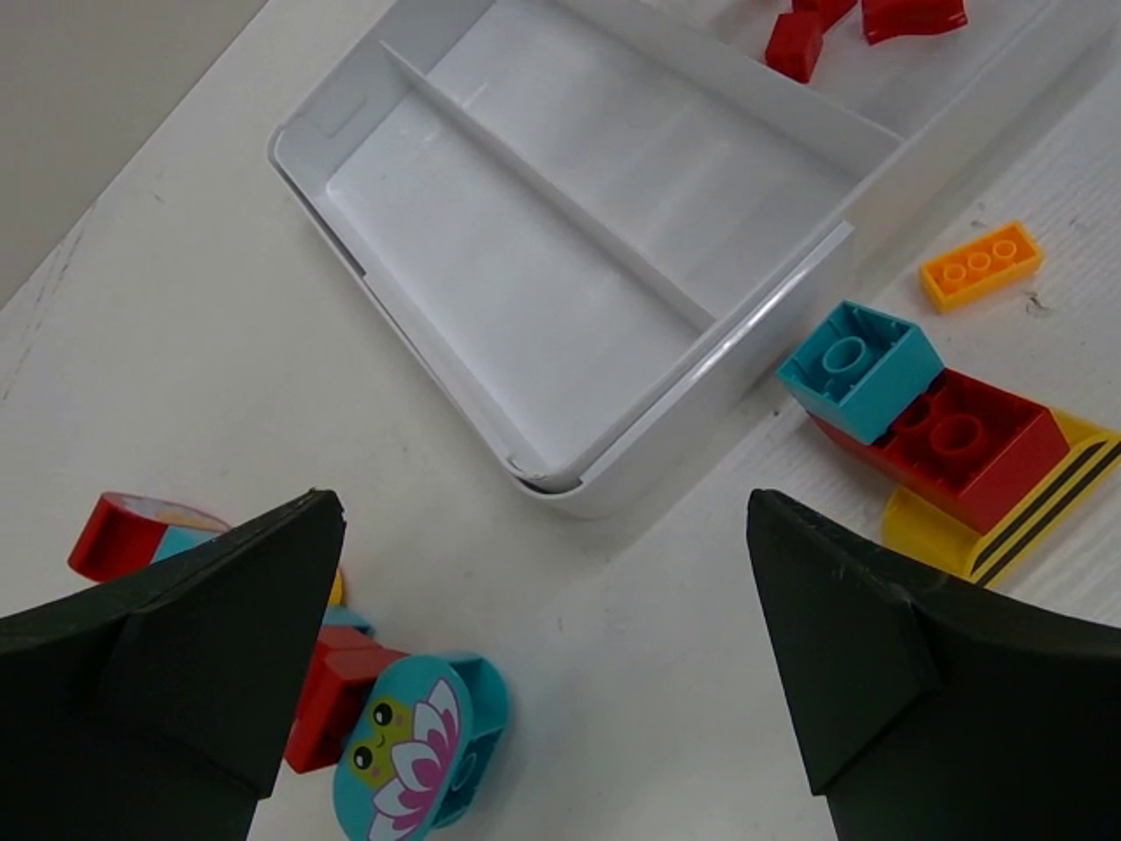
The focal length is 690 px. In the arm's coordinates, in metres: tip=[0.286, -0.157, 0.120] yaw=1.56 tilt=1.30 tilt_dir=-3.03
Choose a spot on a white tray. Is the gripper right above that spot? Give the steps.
White tray: at (598, 214)
Where the gripper would land: (681, 580)
Gap right in the picture ≈ -0.020 m
Gap up in the picture ≈ 0.153 m
Picture right, in the arm's axes = (cos(yaw), sin(yaw)) = (cos(1.56), sin(1.56)) = (0.011, 1.000)
Picture up, in the arm's axes = (-sin(yaw), cos(yaw)) = (-1.000, 0.011)
Move = gap right × picture right + gap up × picture up = -0.020 × (0.011, 1.000) + 0.153 × (-1.000, 0.011) = (-0.153, -0.018) m
Target = tip + move = (0.286, -0.157) + (-0.153, -0.018) = (0.133, -0.175) m
Length of the move = √((-0.153)² + (-0.018)²) = 0.154 m
Lined up (within 0.02 m)? 0.154 ≥ 0.02, so no
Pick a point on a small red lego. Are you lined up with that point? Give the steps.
Small red lego: at (796, 39)
Where the gripper would land: (681, 580)
Gap right in the picture ≈ 0.070 m
Gap up in the picture ≈ 0.196 m
Picture right, in the arm's axes = (cos(yaw), sin(yaw)) = (cos(1.56), sin(1.56)) = (0.011, 1.000)
Picture up, in the arm's axes = (-sin(yaw), cos(yaw)) = (-1.000, 0.011)
Move = gap right × picture right + gap up × picture up = 0.070 × (0.011, 1.000) + 0.196 × (-1.000, 0.011) = (-0.195, 0.072) m
Target = tip + move = (0.286, -0.157) + (-0.195, 0.072) = (0.091, -0.085) m
Length of the move = √((-0.195)² + 0.072²) = 0.208 m
Lined up (within 0.02 m)? 0.208 ≥ 0.02, so no
